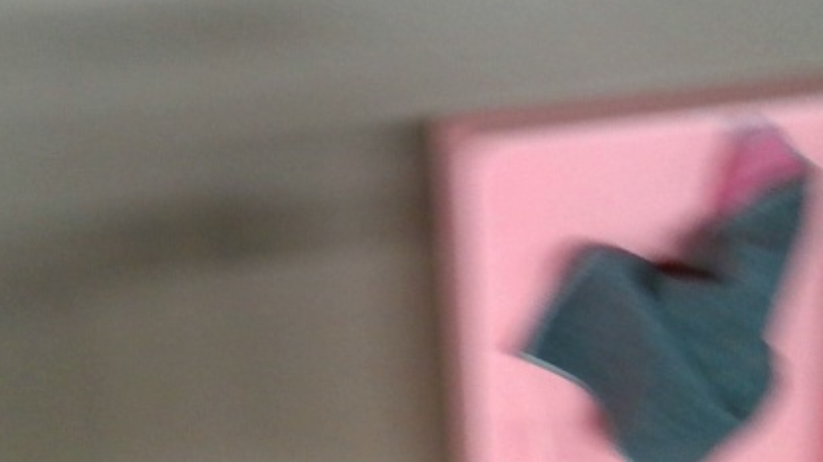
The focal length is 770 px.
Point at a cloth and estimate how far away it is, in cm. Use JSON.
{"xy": [663, 338], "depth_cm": 40.8}
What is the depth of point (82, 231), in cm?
40.1
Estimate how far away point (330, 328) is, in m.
0.427
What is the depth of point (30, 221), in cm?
39.8
